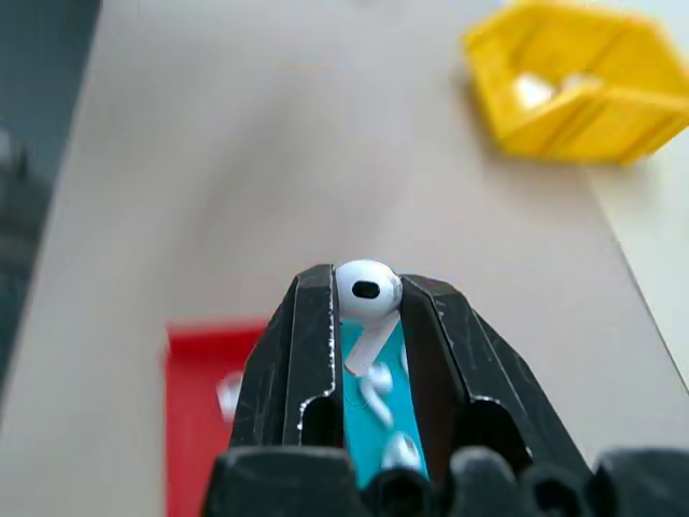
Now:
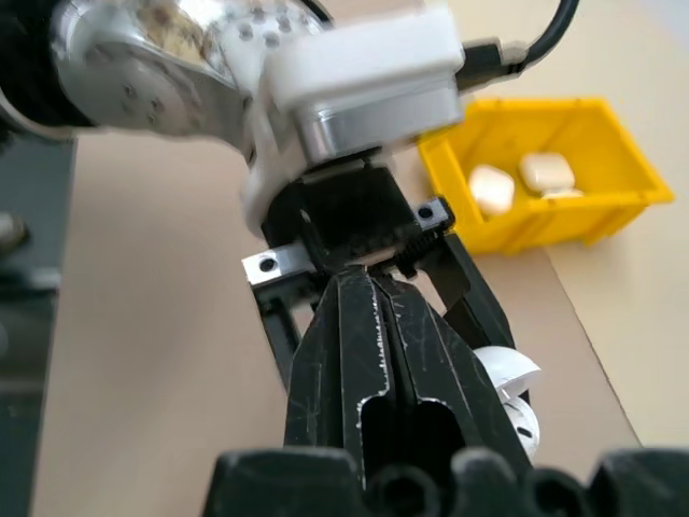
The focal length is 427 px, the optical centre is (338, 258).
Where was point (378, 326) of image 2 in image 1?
on the gripper
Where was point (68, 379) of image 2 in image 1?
[62, 174]
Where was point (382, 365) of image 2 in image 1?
on the gripper
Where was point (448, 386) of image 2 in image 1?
on the gripper
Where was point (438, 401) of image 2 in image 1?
on the gripper
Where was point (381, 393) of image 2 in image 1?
on the gripper
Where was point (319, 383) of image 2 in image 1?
on the gripper
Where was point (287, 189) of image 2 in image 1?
out of view
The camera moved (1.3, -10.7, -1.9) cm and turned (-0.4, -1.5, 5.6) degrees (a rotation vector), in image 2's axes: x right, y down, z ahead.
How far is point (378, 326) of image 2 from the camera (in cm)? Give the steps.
Same point in image 1: it moves with the camera, so can't triangulate
Estimated depth ≈ 6.8 cm
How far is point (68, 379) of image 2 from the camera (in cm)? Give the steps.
Same point in image 1: (62, 174)
Lens distortion: small
Corrected for the turn = (62, 174) rotated by (0.4, 1.5, -5.6) degrees = (70, 199)
Parallax in y = 199 - 379 = -180 px
Pixels from centre = 199 - 258 = -59 px
Depth = (focal length * move down - pixels from centre * move ahead) / parallax = (427 * (-10.7) - (-59) * (-1.9)) / (-180) = (-4568.9 - 112.1) / (-180) = -4681 / (-180) = 26.0 cm
